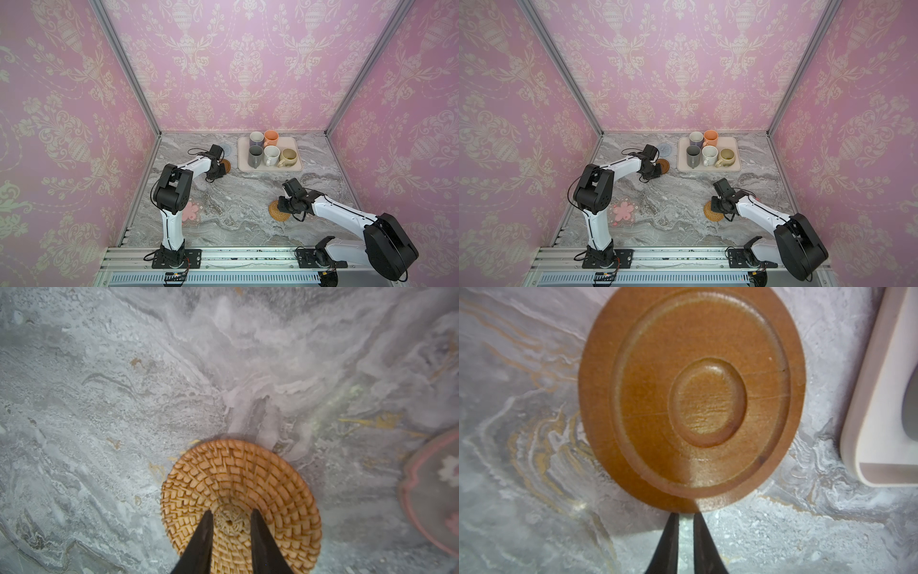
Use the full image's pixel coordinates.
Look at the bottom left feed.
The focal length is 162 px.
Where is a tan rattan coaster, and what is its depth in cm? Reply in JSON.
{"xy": [273, 486], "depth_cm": 9.4}
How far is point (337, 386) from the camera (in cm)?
8.2
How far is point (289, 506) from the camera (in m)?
0.093
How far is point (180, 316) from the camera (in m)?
0.097
